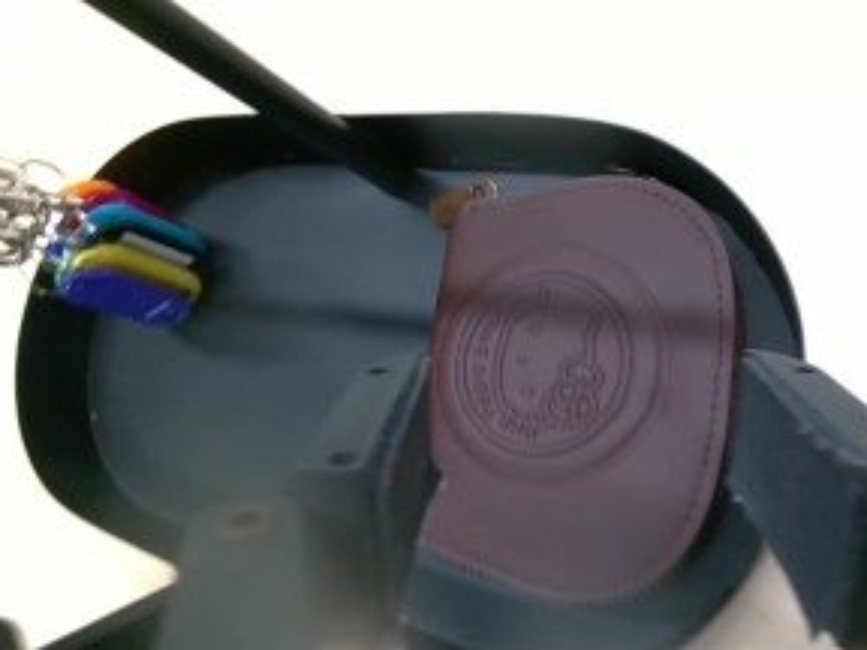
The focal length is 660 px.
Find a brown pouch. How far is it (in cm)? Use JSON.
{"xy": [585, 335], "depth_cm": 16.2}
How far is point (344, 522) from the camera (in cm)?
7.2
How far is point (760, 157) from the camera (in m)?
0.18
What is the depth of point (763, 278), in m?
0.17
